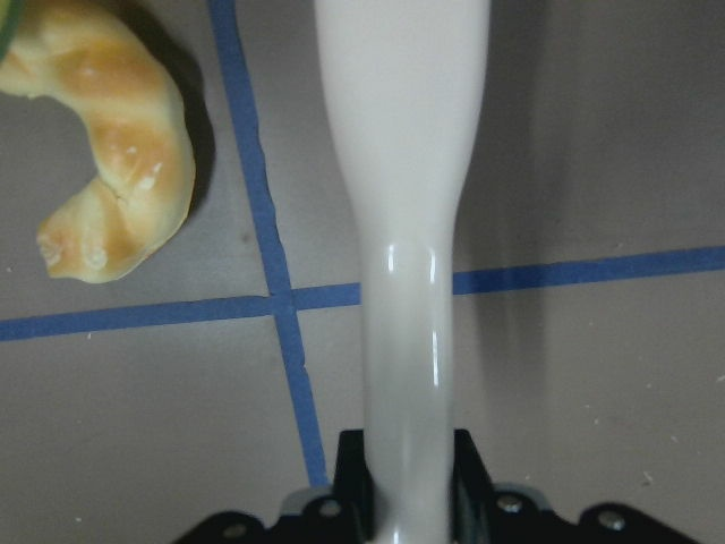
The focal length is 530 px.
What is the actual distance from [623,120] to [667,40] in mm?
28

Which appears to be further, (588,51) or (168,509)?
(168,509)

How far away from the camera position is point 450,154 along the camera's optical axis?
0.123 metres

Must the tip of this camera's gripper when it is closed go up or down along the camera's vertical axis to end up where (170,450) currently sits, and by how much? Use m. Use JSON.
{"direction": "down", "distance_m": 0.029}

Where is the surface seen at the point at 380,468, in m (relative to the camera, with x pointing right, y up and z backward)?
(0.004, -0.049, -0.133)

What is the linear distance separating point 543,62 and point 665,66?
42 mm

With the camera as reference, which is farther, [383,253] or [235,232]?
[235,232]

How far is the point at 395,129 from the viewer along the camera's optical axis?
0.389 feet

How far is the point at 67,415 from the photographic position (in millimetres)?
254

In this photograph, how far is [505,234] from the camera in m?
0.205

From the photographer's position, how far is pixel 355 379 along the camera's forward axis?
235mm

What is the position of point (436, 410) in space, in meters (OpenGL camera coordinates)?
(0.018, -0.034, -0.130)

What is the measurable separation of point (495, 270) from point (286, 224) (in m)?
0.086

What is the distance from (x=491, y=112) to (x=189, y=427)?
0.194m

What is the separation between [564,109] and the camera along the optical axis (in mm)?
187

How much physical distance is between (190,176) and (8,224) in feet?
0.297

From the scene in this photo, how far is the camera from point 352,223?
0.208m

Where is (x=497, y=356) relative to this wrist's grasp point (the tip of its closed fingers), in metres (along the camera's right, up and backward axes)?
(0.045, 0.022, -0.065)

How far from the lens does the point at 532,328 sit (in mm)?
220

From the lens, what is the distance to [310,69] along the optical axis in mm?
188

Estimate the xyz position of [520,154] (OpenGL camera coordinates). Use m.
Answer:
(0.058, 0.044, -0.194)

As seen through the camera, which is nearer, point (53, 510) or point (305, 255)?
point (305, 255)

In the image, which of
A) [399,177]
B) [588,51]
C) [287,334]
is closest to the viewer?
[399,177]

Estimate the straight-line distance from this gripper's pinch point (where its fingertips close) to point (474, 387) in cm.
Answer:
8.1

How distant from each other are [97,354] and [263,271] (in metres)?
0.090

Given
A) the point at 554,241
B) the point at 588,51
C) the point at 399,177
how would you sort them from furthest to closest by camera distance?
the point at 554,241, the point at 588,51, the point at 399,177

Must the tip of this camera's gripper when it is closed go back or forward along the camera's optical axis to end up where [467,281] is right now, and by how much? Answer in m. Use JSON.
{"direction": "forward", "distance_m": 0.053}
